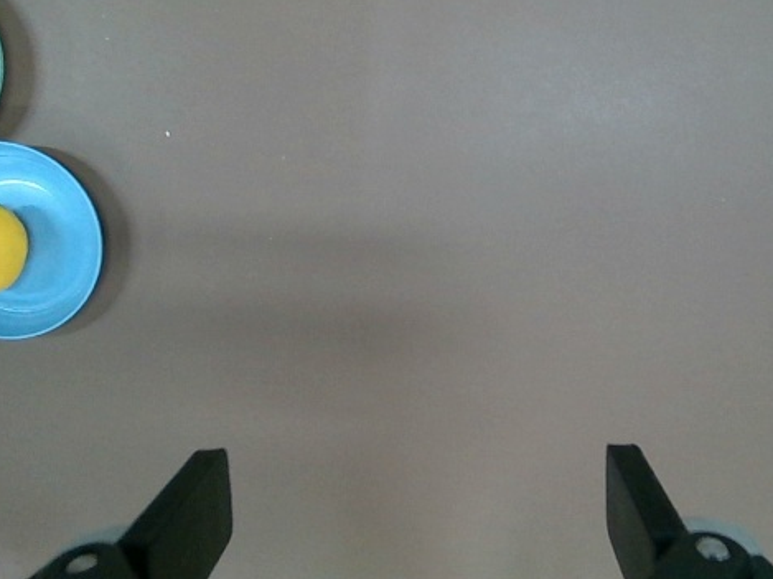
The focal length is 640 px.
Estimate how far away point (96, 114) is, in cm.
63.1
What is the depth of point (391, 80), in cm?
62.3
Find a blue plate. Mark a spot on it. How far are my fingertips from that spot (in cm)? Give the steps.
Where the fingertips would meet: pixel (418, 457), depth ≈ 16.4 cm
Blue plate: pixel (7, 174), depth ≈ 63.1 cm
Ahead = object depth - fingertip depth = 63.1 - 16.4 = 46.7 cm
Right of the fingertips ≈ -44.2 cm
Down from the fingertips ≈ -11.1 cm
Distance = sqrt(ahead^2 + right^2 + down^2) = sqrt(46.7^2 + (-44.2)^2 + (-11.1)^2) = 65.3 cm
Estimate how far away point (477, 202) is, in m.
0.636
